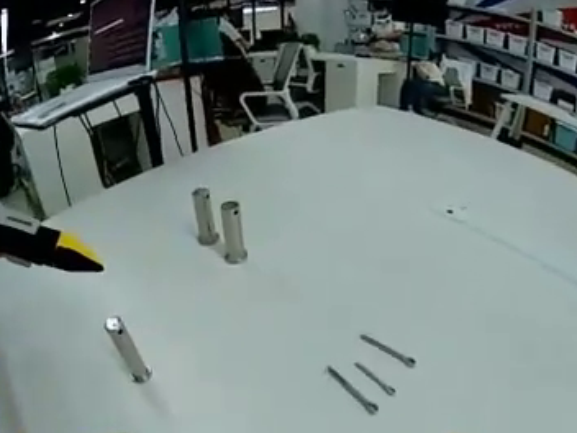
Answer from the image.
distance to the surface at column 376, row 273 minus distance to the surface at column 517, row 432: 16.6 cm
nearer the camera, the surface at column 241, row 169 or the surface at column 567, row 268: the surface at column 567, row 268
viewer distance to the surface at column 104, row 135: 214.2 cm
